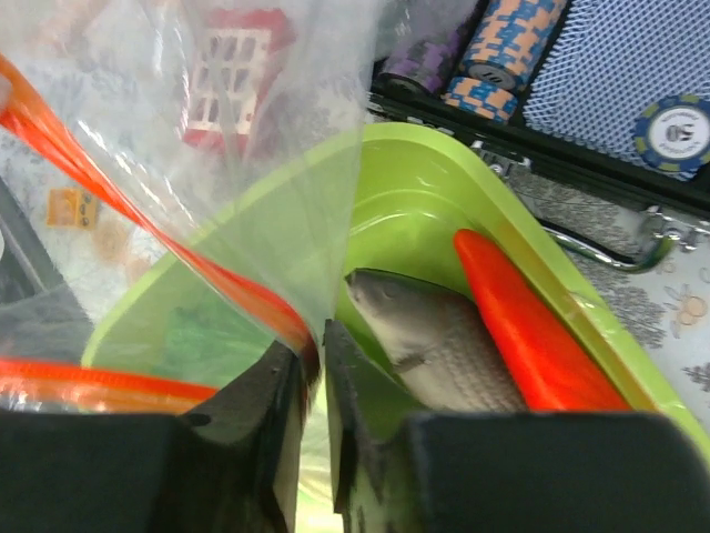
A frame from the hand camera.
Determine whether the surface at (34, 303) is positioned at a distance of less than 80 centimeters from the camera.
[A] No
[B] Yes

B

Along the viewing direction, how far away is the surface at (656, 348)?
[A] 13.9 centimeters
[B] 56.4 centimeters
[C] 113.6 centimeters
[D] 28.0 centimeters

D

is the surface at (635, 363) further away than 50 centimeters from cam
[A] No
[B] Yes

A

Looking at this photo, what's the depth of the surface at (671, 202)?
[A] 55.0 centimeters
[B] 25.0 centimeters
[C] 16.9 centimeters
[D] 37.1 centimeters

B

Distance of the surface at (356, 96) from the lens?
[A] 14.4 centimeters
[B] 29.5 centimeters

B

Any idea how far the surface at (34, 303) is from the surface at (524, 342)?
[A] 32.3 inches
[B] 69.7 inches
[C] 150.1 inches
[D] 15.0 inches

D

